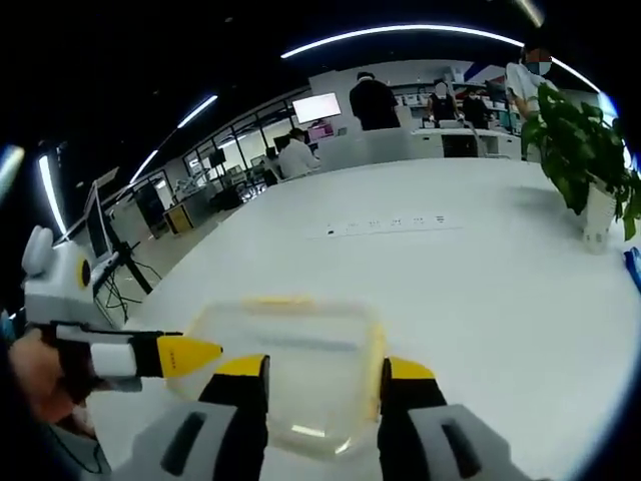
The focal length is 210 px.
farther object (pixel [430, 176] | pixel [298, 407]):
pixel [430, 176]
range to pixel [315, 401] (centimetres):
16
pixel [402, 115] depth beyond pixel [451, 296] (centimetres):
188
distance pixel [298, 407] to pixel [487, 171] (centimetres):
77
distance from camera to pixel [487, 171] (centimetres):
49
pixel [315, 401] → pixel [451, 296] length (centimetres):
18
